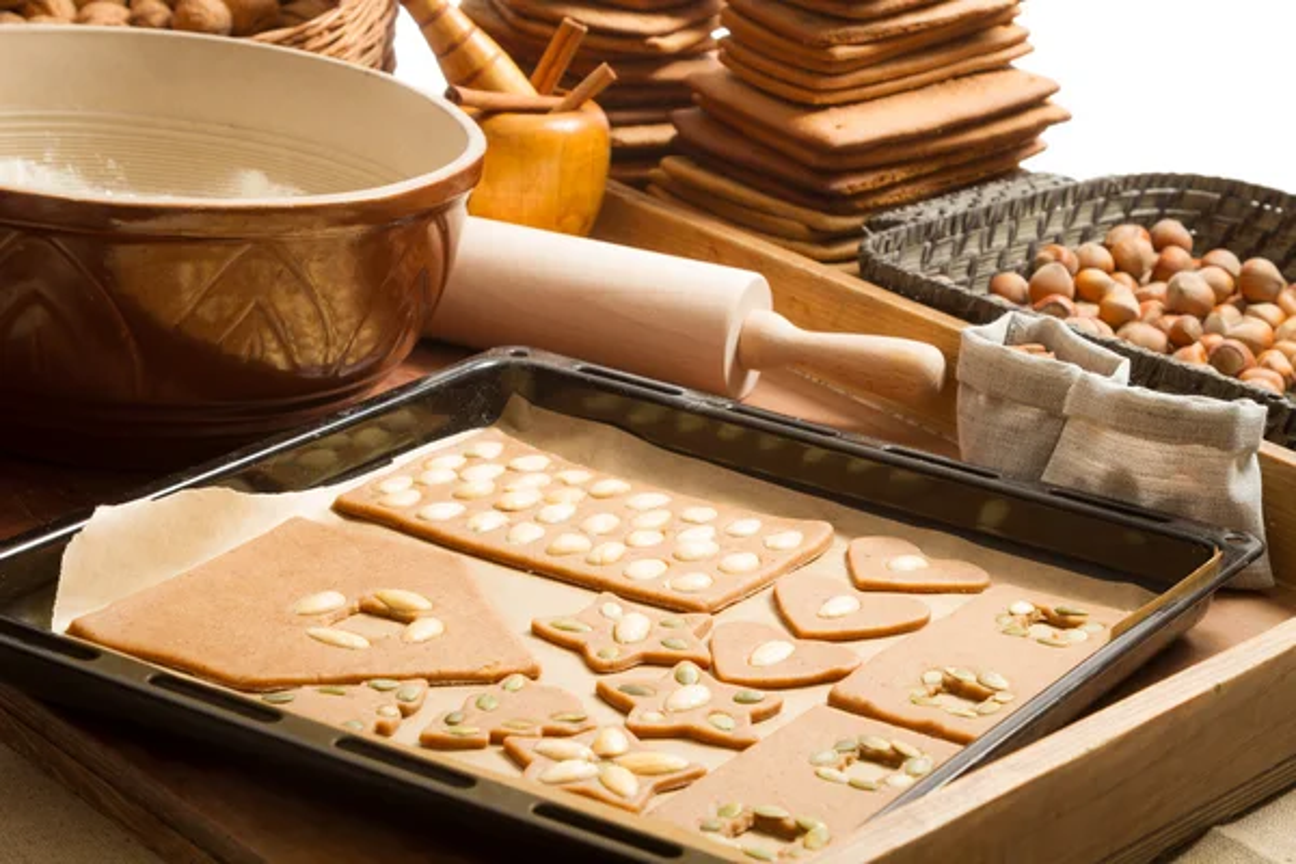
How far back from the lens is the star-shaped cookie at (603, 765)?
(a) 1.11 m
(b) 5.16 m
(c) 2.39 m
a
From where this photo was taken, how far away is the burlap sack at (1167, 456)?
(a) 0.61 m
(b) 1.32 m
b
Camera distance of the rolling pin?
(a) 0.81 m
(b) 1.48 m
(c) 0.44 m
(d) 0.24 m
b
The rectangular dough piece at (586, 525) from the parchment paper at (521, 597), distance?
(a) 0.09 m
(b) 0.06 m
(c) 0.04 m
b
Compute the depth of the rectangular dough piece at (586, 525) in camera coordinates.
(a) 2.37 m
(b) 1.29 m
b
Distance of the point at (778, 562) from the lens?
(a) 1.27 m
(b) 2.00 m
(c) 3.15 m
a
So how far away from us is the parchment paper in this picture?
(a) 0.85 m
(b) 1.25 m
b
